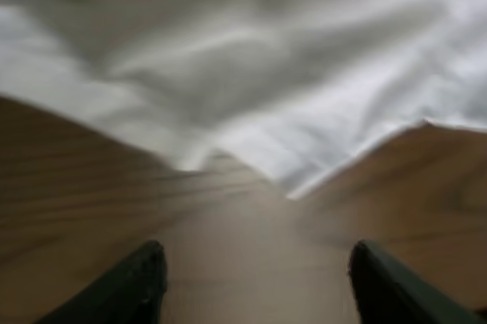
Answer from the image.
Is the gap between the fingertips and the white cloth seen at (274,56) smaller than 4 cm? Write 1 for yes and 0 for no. 0
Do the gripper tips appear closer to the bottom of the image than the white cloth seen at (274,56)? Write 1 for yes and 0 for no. 1
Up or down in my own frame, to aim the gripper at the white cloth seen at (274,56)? up
